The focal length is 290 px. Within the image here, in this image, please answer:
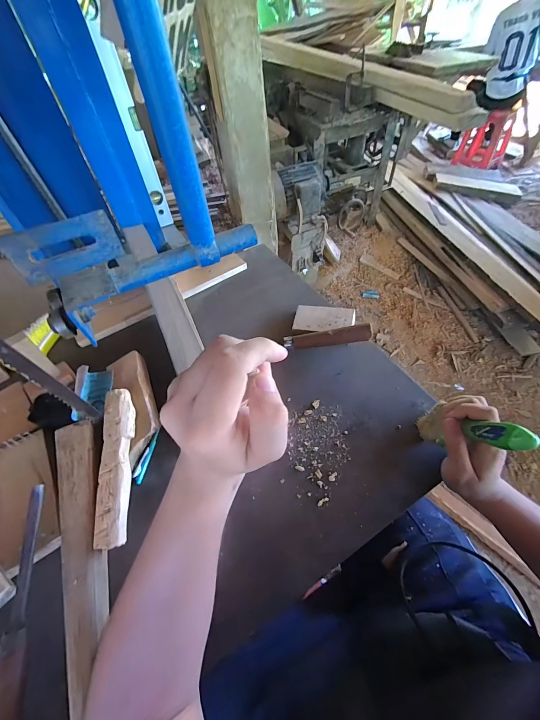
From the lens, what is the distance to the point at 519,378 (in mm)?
1265

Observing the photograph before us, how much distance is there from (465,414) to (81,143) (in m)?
0.83

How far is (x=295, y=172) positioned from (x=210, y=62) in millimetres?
523

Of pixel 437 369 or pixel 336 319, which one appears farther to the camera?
pixel 437 369

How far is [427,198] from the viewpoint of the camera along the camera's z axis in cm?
176.0

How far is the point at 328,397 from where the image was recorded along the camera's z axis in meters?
0.48

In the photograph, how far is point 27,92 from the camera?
1.746 ft

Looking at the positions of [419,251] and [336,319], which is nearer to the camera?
[336,319]

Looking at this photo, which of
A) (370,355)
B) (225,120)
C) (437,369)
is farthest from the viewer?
(437,369)

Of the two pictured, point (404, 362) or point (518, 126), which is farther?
point (518, 126)

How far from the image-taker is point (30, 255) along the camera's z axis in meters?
0.28

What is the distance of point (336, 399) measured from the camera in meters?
0.47

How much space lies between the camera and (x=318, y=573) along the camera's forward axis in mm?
343

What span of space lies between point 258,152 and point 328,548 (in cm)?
111.0

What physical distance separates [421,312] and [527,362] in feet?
1.65

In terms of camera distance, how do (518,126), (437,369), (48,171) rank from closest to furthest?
(48,171), (437,369), (518,126)

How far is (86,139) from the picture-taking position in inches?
22.74

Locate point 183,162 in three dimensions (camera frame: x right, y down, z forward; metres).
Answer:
(-0.078, -0.179, 0.264)

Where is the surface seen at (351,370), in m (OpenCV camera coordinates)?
(0.145, 0.018, 0.511)

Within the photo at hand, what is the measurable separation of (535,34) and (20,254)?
2658mm

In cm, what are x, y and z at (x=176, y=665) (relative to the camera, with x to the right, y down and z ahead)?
(-7.7, 25.3, 24.4)

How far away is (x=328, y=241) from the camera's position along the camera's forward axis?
1.67 meters

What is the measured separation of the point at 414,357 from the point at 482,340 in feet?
1.13
